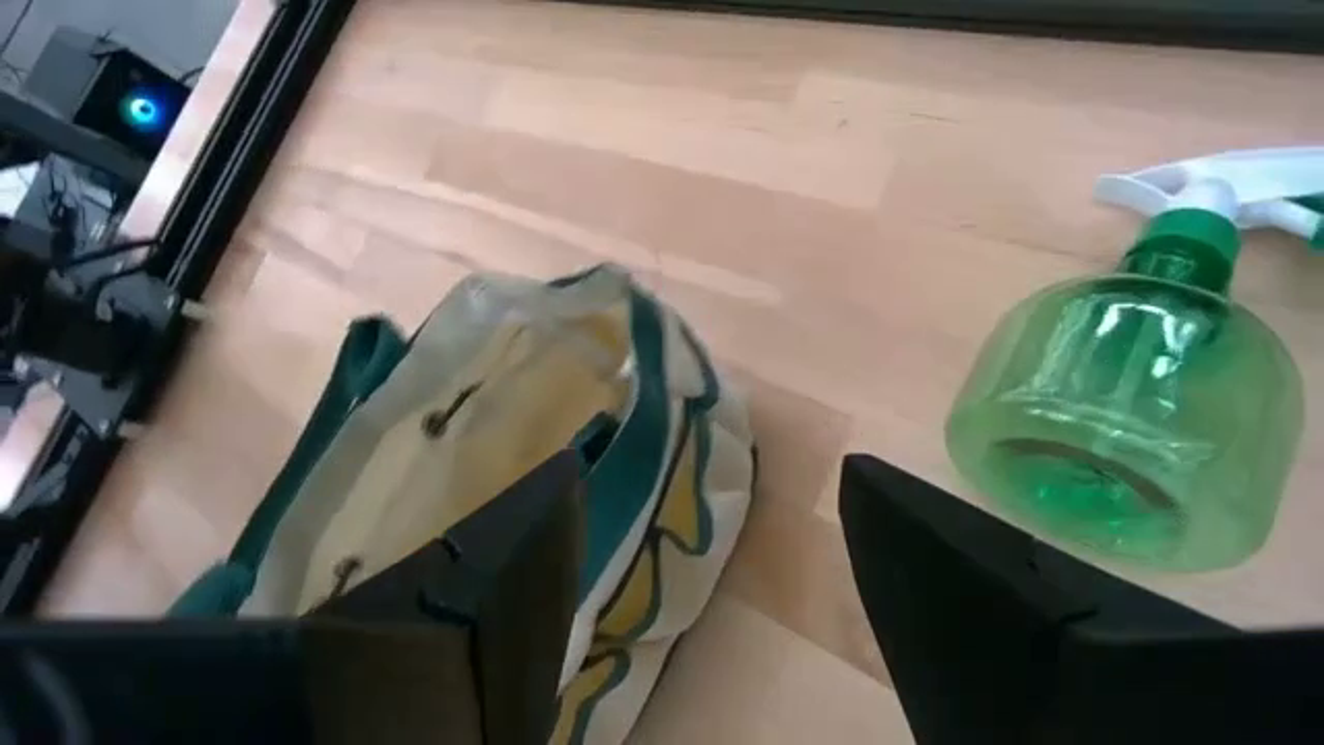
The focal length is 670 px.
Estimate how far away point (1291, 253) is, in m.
0.24
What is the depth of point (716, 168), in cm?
36.3
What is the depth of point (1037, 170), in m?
0.29
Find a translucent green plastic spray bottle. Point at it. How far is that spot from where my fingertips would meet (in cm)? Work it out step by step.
Where the fingertips would meet: at (724, 482), depth ≈ 10.9 cm
Translucent green plastic spray bottle: at (1124, 425), depth ≈ 18.8 cm
Ahead = object depth - fingertip depth = 18.8 - 10.9 = 7.9 cm
Right of the fingertips ≈ 12.1 cm
Down from the fingertips ≈ -0.2 cm
Distance = sqrt(ahead^2 + right^2 + down^2) = sqrt(7.9^2 + 12.1^2 + (-0.2)^2) = 14.5 cm
